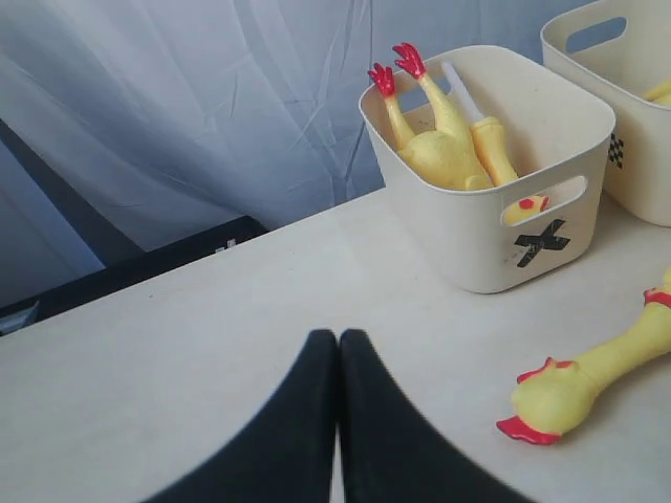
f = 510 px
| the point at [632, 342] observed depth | 402 millimeters |
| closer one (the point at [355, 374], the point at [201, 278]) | the point at [355, 374] |
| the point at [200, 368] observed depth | 552 millimeters |
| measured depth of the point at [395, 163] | 513 millimeters |
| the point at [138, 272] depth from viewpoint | 976 millimeters |
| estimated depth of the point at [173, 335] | 598 millimeters |
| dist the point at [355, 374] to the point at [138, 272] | 960 millimeters |
